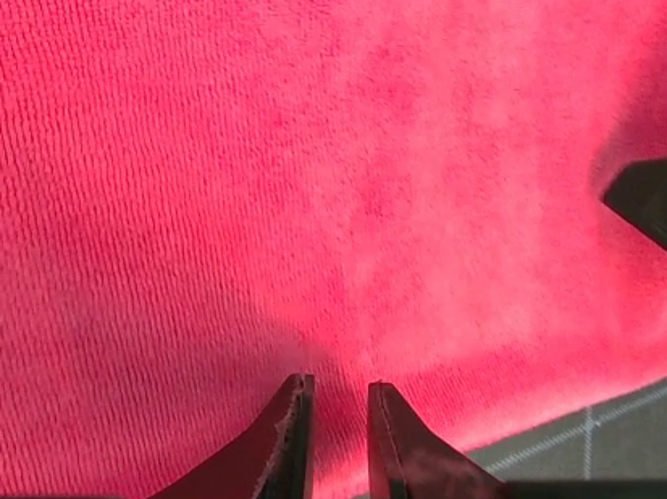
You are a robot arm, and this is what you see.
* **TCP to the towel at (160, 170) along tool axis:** 0.029 meters
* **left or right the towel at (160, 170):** left
